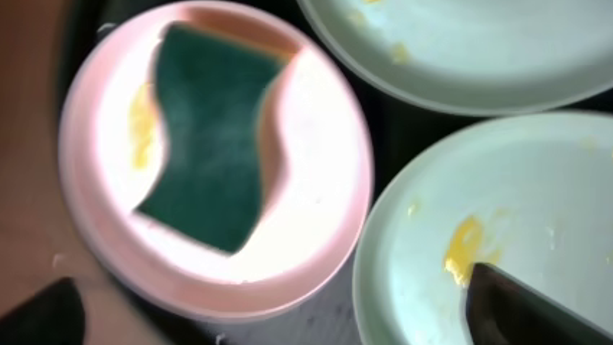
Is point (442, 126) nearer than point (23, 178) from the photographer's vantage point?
Yes

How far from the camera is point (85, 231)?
293 mm

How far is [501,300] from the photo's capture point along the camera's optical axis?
8.6 centimetres

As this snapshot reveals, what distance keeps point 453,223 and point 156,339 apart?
217 mm

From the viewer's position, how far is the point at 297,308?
0.981 feet

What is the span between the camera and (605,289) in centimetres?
25.2

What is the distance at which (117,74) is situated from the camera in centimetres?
25.9

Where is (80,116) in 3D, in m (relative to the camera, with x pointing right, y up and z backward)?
(-0.137, 0.034, -0.269)

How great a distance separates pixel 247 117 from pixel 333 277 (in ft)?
0.374

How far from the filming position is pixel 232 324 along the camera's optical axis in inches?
12.27

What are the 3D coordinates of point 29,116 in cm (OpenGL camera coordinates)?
(-19.0, 3.8, -30.1)

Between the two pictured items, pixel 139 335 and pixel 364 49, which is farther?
pixel 139 335

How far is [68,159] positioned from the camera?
0.910ft

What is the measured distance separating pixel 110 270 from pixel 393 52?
0.239 meters

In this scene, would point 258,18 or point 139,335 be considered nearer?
point 258,18

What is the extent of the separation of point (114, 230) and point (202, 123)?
0.371ft

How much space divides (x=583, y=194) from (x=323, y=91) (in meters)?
0.134

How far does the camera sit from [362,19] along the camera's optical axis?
0.777 ft

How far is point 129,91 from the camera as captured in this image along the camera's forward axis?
0.887ft

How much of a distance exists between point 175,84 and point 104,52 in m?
0.053

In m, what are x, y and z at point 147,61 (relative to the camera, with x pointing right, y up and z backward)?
(-0.090, 0.063, -0.255)
